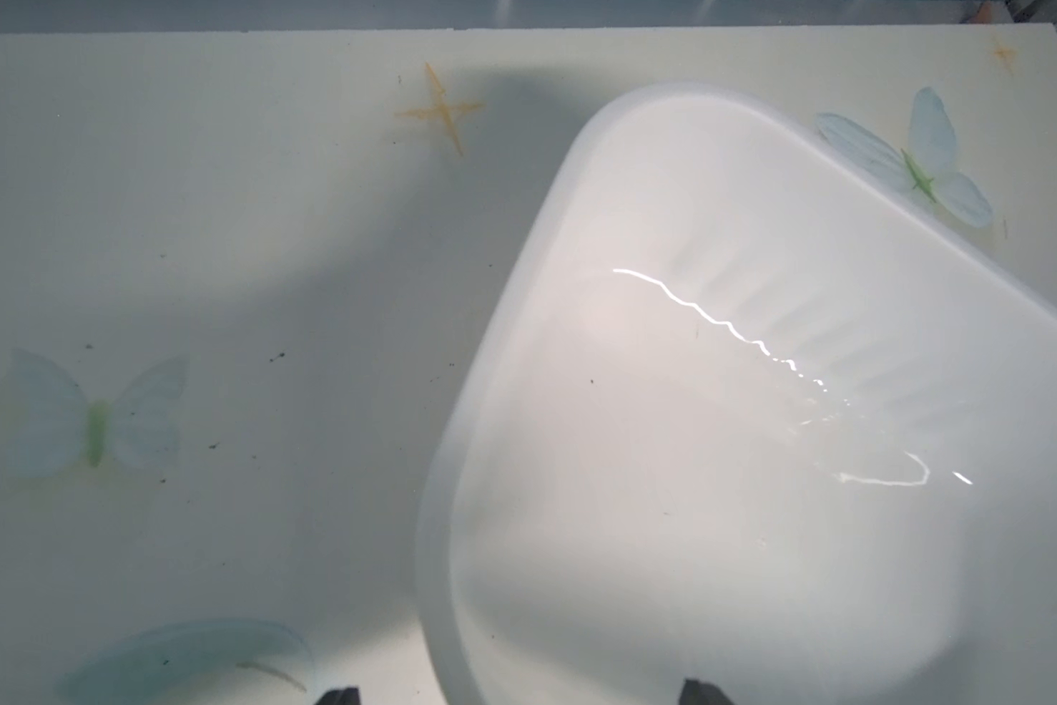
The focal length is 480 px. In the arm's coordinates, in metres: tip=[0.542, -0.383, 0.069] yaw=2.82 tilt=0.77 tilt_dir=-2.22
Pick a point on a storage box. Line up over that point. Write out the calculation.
Storage box: pixel (737, 409)
Spot straight below the gripper: (466, 650)
Gap right in the picture ≈ 0.097 m
Gap up in the picture ≈ 0.073 m
Picture right, in the arm's axes = (cos(yaw), sin(yaw)) = (cos(2.82), sin(2.82)) = (-0.949, 0.316)
Picture up, in the arm's axes = (-sin(yaw), cos(yaw)) = (-0.316, -0.949)
Move = gap right × picture right + gap up × picture up = 0.097 × (-0.949, 0.316) + 0.073 × (-0.316, -0.949) = (-0.115, -0.039) m
Goal = tip + move = (0.542, -0.383) + (-0.115, -0.039) = (0.427, -0.422) m
Distance to move = √((-0.115)² + (-0.039)²) = 0.121 m
Lined up before moving (within 0.02 m)? 0.121 ≥ 0.02, so no
